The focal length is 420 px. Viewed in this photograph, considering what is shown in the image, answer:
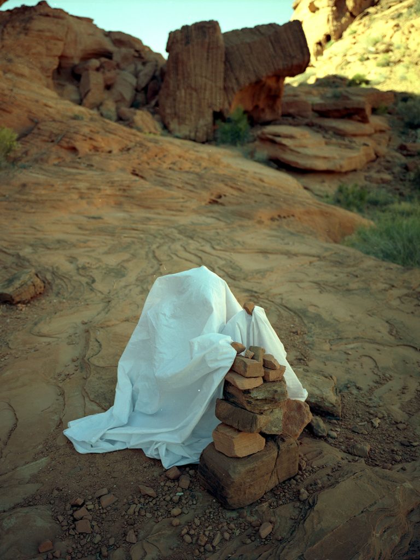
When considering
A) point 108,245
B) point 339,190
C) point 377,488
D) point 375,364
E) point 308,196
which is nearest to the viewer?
point 377,488

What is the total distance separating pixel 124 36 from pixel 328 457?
15509 millimetres

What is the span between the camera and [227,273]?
5395 millimetres

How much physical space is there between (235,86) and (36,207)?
9048 mm

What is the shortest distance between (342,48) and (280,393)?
2590 centimetres

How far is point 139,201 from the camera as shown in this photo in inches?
282

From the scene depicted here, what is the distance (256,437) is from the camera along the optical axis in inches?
86.4

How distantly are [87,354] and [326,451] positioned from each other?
81.5 inches

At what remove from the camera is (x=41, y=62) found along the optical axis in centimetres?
1153

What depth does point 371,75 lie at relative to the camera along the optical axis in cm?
1934

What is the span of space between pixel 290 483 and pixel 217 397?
59 centimetres

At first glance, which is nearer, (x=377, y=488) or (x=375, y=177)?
(x=377, y=488)

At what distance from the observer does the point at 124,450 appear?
2525mm

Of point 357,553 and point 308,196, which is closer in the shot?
point 357,553

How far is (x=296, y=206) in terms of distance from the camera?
8.09 meters

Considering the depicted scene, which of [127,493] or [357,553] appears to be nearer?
[357,553]

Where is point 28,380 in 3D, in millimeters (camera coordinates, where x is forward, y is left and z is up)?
(3225, 1388, -766)

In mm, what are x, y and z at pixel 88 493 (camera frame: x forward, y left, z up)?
(2221, 640, -1123)

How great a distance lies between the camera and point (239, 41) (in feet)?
42.6

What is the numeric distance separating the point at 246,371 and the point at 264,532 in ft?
2.36

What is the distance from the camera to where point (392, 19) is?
846 inches

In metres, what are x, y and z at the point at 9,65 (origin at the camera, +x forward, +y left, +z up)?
(10.36, 4.93, 5.26)

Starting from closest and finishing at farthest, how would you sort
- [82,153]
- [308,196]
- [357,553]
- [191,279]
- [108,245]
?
[357,553] → [191,279] → [108,245] → [82,153] → [308,196]
